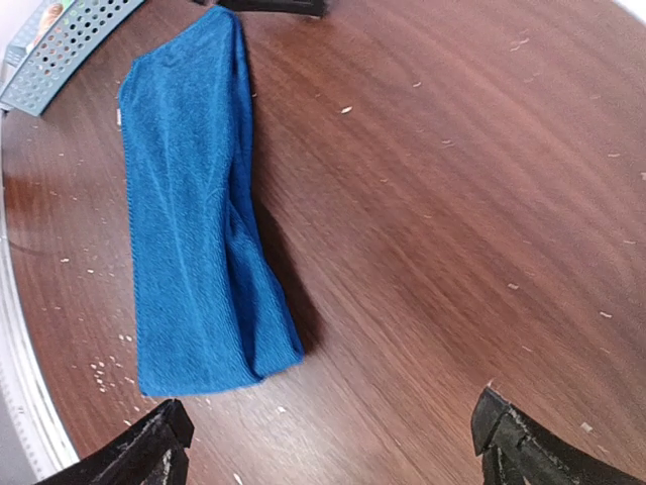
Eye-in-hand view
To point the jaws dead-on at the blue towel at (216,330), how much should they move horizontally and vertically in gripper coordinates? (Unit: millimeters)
69 mm to the left, 40 mm down
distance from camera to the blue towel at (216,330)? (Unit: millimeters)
193 mm
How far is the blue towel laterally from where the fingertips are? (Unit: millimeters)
69 mm to the left
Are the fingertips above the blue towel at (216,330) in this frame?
no
